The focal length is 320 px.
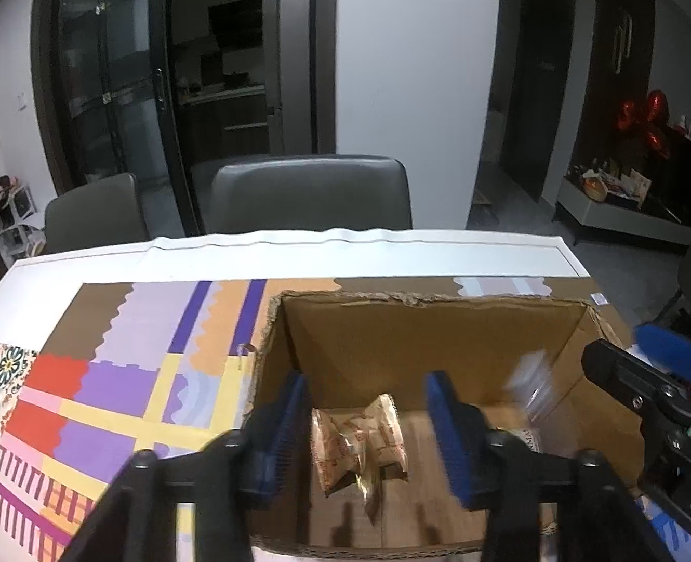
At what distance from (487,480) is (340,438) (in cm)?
17.9

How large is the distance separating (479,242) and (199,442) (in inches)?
20.26

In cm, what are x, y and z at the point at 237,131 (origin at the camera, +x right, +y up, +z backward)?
(-110.9, 151.5, -285.8)

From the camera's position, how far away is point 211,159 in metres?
3.025

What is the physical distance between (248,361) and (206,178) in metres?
2.786

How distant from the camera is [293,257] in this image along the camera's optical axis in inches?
19.48

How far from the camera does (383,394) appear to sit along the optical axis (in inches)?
10.24

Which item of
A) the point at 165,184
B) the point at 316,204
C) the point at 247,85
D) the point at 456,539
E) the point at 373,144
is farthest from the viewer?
the point at 247,85

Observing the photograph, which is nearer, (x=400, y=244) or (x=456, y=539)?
(x=456, y=539)

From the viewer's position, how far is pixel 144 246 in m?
0.548

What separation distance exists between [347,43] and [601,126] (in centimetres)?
199.7

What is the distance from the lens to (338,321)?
0.205 metres

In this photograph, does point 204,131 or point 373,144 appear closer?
point 373,144

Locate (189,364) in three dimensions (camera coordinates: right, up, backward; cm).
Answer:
(-18.4, -9.5, -33.5)

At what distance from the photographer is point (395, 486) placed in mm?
225

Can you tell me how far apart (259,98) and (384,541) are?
3293 mm

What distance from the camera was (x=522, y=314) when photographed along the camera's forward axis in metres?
0.195

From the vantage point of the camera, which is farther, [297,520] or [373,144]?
[373,144]

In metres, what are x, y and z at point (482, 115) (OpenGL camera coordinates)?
(0.532, 0.668, -1.064)

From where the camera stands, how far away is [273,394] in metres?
0.172

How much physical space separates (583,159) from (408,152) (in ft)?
5.471

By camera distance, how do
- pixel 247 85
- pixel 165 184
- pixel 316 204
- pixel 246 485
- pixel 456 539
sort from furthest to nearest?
1. pixel 247 85
2. pixel 165 184
3. pixel 316 204
4. pixel 456 539
5. pixel 246 485

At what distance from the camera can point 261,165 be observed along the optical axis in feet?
1.810
